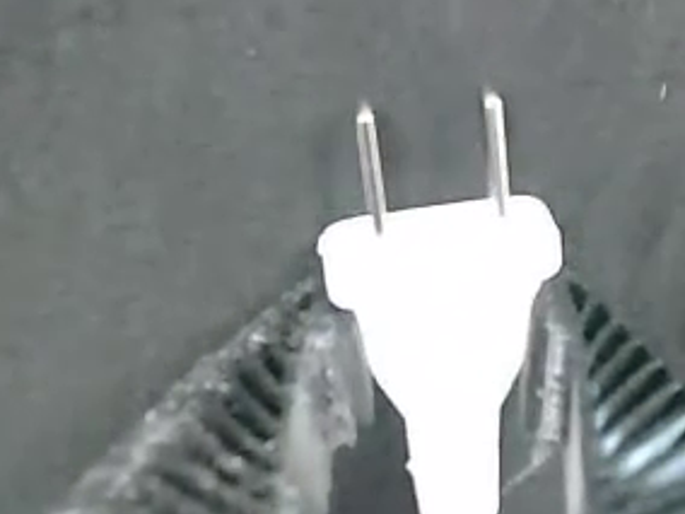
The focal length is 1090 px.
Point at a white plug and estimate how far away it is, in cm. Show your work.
Position in the image: (440, 283)
Edge pixels: (363, 341), (560, 260)
Apparent span = sqrt((560 - 363)^2 + (341 - 260)^2) = 213 px
Actual span: about 2.3 cm
Depth = focal length * actual span / apparent span = 1090 * 2.3 / 213 = 11.8 cm
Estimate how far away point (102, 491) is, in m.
0.090
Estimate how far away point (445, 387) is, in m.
0.113
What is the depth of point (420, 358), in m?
0.112
